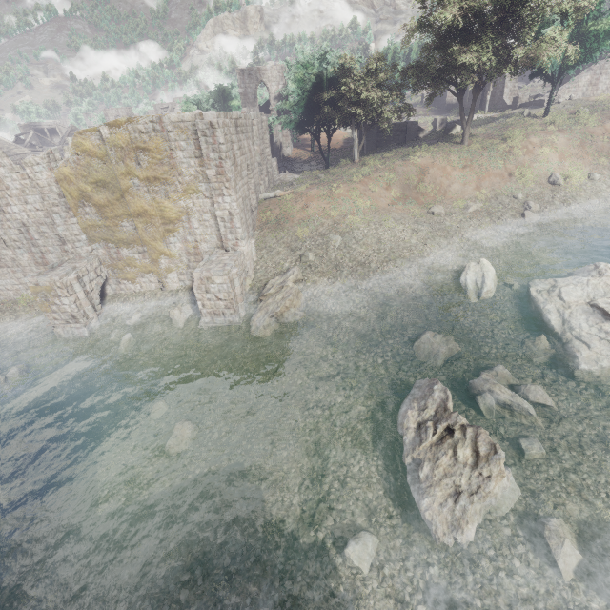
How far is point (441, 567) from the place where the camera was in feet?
24.8

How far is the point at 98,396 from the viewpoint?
48.0 ft

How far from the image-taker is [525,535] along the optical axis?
7.88 m

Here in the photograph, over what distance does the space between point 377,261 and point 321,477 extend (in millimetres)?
13157

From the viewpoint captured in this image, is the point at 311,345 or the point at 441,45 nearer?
the point at 311,345

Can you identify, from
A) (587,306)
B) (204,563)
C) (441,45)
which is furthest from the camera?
(441,45)

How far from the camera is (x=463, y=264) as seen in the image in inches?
731

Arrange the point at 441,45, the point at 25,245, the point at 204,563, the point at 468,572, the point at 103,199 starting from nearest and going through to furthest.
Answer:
the point at 468,572
the point at 204,563
the point at 103,199
the point at 25,245
the point at 441,45

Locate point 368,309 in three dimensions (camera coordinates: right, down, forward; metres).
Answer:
(3.38, 0.23, 16.28)

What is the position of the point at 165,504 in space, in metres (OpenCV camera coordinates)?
(-4.61, 6.59, 10.07)

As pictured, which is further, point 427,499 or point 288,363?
point 288,363

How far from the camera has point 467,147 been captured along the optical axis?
2636 centimetres

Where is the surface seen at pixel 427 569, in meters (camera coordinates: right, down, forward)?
(3.04, 6.56, 7.56)

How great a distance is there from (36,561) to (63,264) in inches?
596

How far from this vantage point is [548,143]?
84.2ft

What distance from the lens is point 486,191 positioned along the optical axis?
24.4m

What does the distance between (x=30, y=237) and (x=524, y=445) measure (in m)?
26.8

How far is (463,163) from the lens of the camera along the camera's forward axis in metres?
25.4

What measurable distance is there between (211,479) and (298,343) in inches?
270

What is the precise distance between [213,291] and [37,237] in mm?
12314

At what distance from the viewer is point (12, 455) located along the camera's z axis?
500 inches

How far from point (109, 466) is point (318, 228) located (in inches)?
696

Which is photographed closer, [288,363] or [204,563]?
[204,563]
